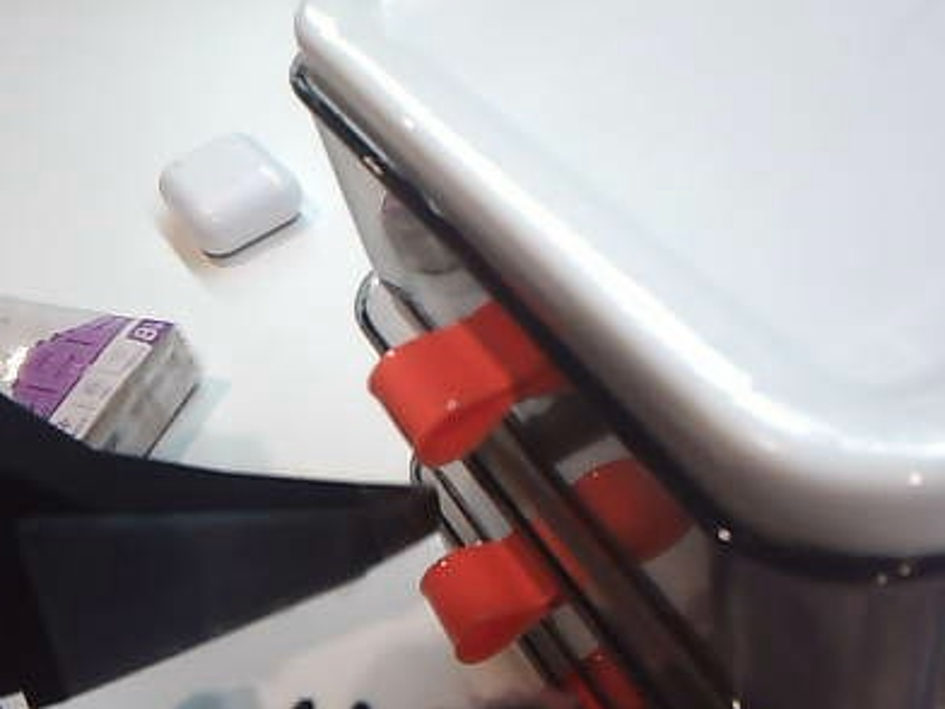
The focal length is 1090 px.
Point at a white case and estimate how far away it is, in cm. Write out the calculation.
Pixel: (232, 194)
Endpoints: (182, 218), (279, 165)
Apparent span = √((279 - 182)² + (218 - 165)²) = 111 px
Real span ≈ 4.0 cm
Depth = focal length × real span / apparent span = 1090 × 4.0 / 111 = 39.3 cm
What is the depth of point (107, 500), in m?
0.172
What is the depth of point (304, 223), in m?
0.401
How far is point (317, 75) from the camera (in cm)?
15.9
